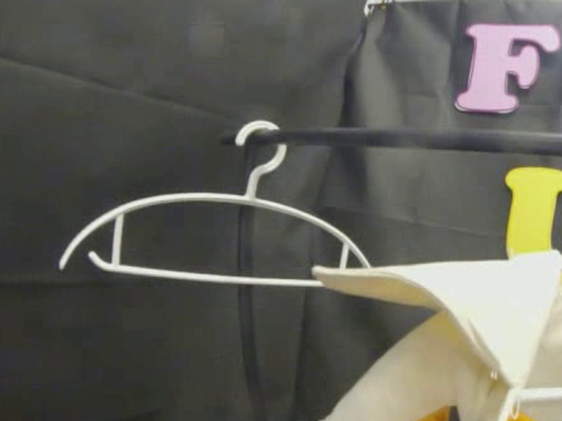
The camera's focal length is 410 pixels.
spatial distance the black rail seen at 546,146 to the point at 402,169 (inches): 36
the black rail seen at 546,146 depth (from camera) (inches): 10
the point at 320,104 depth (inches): 52
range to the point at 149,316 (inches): 36
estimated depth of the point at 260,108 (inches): 44
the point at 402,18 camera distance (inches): 52
